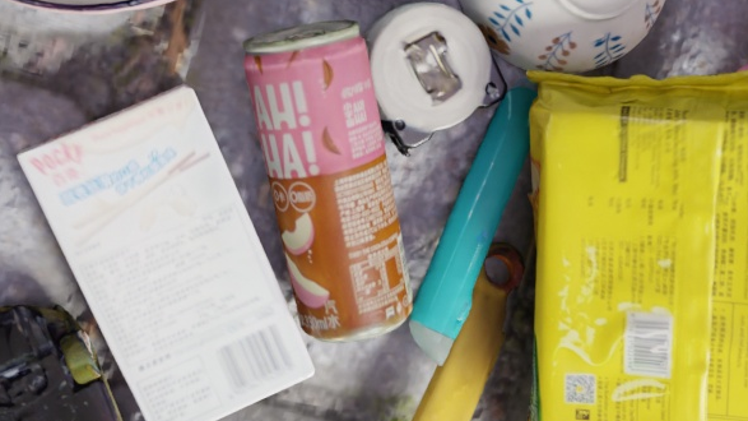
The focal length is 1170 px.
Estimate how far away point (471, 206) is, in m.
0.59
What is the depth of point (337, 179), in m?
0.53
